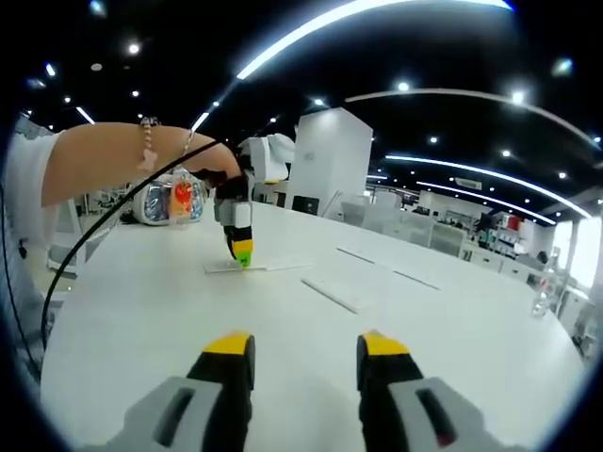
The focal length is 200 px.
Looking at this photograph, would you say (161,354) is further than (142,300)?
No

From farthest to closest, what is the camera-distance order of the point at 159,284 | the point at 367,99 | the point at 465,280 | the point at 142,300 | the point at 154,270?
the point at 367,99 → the point at 465,280 → the point at 154,270 → the point at 159,284 → the point at 142,300

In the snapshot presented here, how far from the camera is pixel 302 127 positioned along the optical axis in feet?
10.245

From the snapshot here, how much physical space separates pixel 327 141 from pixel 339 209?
1100 mm

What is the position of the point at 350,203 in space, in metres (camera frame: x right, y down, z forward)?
(0.611, -0.499, 2.555)

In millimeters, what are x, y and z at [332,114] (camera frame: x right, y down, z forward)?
(451, -2038, 2688)

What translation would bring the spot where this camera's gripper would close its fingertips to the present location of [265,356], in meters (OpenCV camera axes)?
(-0.042, 0.037, 0.011)

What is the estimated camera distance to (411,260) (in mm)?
556

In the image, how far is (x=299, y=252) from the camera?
1.467 feet

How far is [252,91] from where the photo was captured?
265.0 cm

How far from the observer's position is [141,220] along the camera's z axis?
0.413 meters

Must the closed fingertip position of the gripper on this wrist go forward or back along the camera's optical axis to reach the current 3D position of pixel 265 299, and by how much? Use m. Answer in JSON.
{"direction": "forward", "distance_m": 0.099}

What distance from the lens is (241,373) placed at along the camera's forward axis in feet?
0.215

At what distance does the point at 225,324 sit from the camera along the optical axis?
16.8 centimetres

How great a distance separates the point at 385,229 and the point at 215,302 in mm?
1207

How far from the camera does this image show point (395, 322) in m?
0.212

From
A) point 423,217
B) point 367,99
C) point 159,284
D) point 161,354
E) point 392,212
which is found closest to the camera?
point 161,354

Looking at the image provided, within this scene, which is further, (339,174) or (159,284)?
(339,174)

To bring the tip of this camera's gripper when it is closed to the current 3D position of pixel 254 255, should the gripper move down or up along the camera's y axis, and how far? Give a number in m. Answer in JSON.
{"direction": "up", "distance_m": 0.028}

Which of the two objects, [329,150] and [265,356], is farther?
[329,150]

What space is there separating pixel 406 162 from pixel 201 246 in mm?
5475

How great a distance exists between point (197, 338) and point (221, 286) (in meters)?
0.101

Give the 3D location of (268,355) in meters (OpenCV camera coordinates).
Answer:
(-0.028, 0.093, 0.141)

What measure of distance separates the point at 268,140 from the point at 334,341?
246 millimetres

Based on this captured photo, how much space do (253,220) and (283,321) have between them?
0.646 meters

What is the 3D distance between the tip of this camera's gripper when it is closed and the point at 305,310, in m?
0.097

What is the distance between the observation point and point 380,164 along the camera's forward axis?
192.35 inches
